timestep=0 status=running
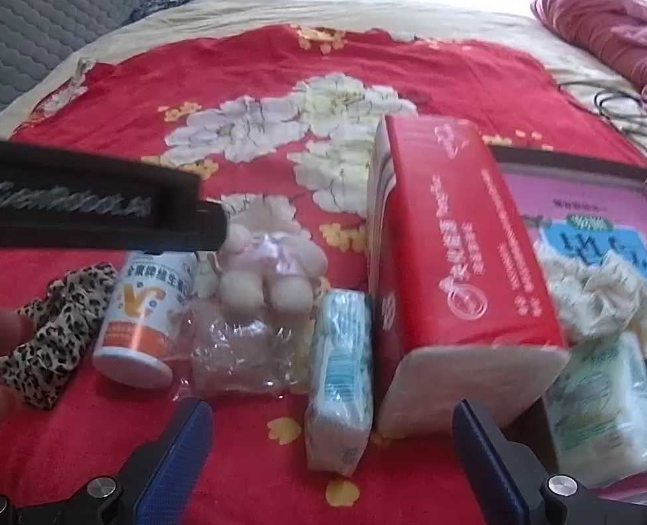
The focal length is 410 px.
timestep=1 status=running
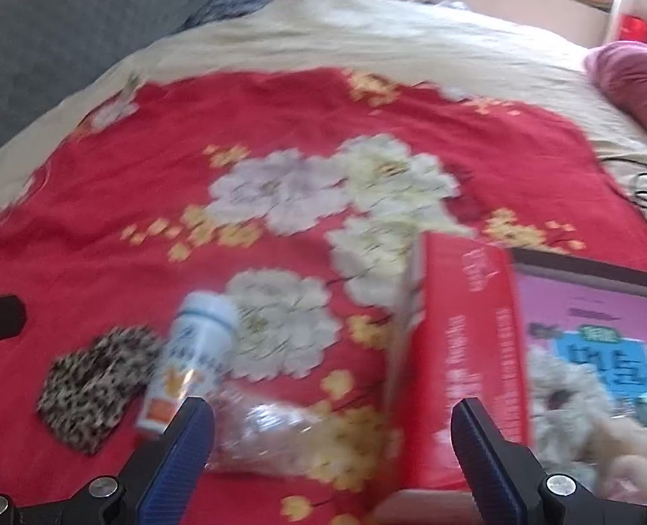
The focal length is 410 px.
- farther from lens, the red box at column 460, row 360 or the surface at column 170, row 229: The surface at column 170, row 229
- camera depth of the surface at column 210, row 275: 359 mm
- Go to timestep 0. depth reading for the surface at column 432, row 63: 552 mm
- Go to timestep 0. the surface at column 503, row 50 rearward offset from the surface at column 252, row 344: 407 mm
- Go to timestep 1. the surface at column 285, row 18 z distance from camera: 1149 mm
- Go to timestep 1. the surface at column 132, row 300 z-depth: 335 mm
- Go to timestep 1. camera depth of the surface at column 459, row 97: 635 mm
